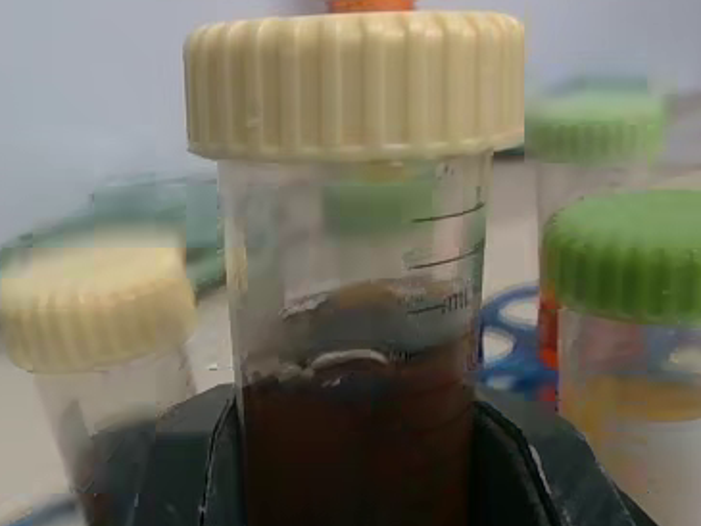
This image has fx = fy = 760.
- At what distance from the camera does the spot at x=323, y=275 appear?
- 73 mm or so.
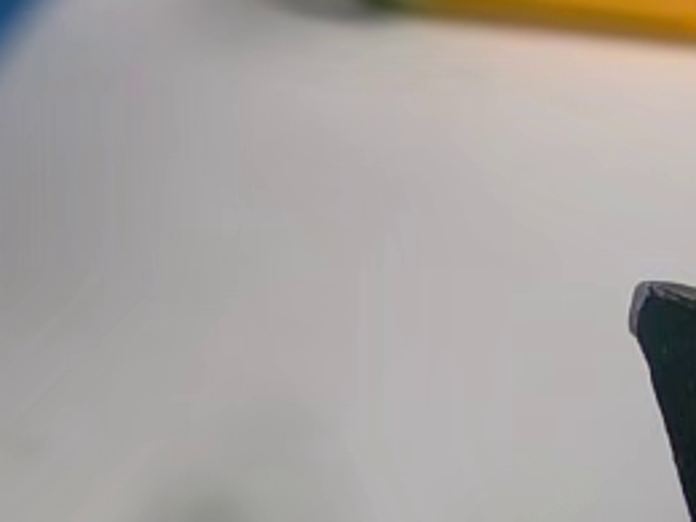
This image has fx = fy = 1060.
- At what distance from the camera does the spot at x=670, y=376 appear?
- 102 mm or so.
